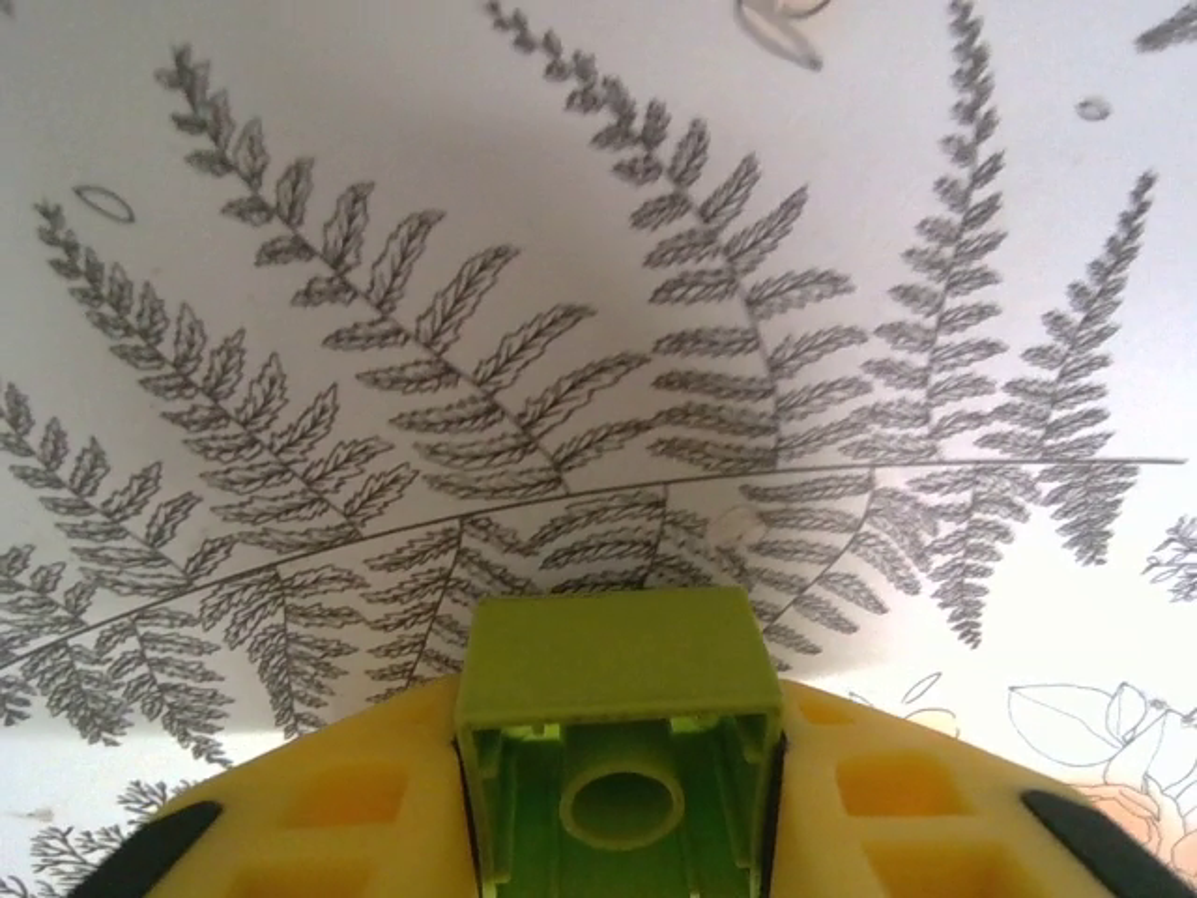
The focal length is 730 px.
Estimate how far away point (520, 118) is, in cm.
6.9
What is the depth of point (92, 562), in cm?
8.4
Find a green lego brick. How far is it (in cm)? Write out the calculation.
Position in the image: (621, 711)
Edge pixels: (459, 742), (778, 742)
Span in the image = 778 - 459 = 319 px
Real span ≈ 3.2 cm
Depth = focal length × real span / span in the image = 730 × 3.2 / 319 = 7.3 cm
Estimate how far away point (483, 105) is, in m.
0.068
